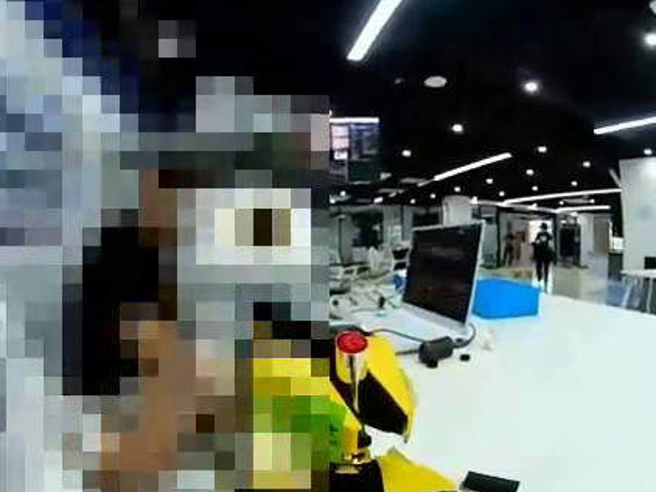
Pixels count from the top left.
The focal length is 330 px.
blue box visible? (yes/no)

yes

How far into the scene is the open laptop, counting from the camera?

750 mm

